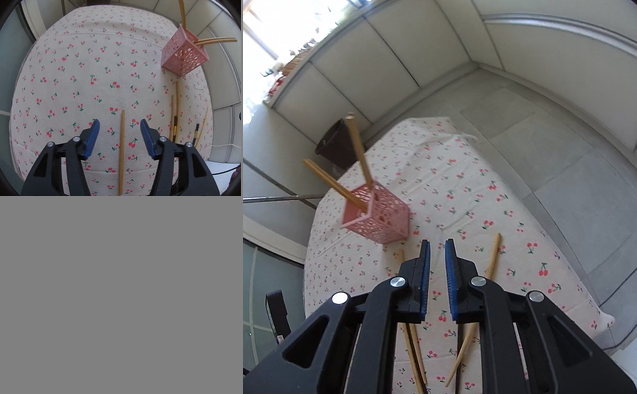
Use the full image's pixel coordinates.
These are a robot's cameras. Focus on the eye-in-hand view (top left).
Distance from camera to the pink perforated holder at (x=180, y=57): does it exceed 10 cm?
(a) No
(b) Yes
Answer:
(b)
